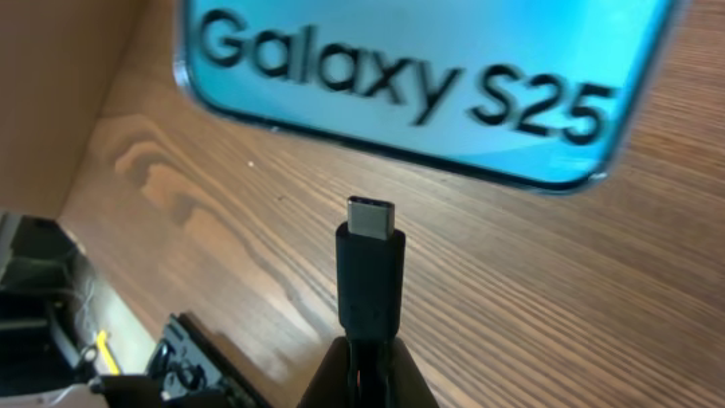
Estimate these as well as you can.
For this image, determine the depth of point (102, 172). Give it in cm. Approx. 70 cm
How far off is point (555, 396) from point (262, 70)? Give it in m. Approx. 0.32 m
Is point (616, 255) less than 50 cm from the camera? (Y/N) Y
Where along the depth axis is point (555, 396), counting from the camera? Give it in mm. Approx. 303 mm
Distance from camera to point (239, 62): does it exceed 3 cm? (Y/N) Y
